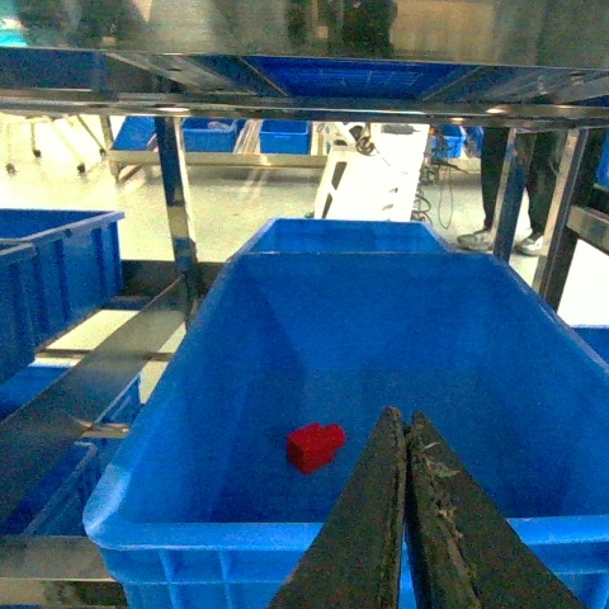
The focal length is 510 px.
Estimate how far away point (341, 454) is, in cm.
53.2
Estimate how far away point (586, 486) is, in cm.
38.5
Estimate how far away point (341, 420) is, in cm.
58.6
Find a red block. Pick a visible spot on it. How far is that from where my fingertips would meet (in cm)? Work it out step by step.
Where the fingertips would meet: at (392, 432), depth ≈ 10.1 cm
Red block: at (314, 447), depth ≈ 49.8 cm
Forward = object depth - fingertip depth = 49.8 - 10.1 = 39.7 cm
Right of the fingertips ≈ -4.2 cm
Down from the fingertips ≈ 10.5 cm
Total distance = √(forward² + right² + down²) = √(39.7² + (-4.2)² + 10.5²) = 41.3 cm
